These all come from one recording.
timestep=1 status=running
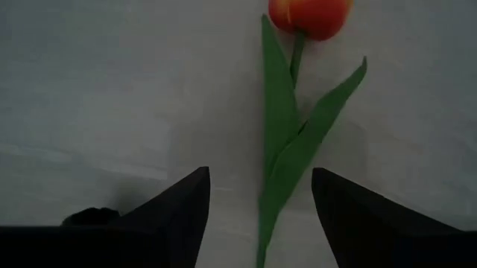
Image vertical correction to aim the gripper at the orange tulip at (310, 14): up
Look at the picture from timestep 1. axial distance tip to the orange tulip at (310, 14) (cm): 1.6
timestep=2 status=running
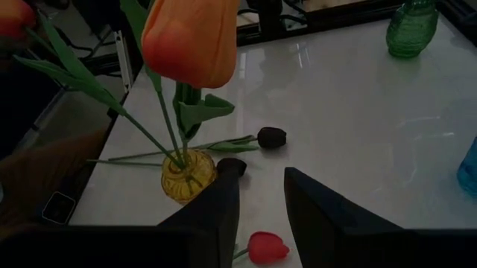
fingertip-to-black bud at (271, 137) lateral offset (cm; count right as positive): +3.7
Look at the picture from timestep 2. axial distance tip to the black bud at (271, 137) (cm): 25.6
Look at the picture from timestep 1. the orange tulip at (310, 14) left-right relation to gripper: right
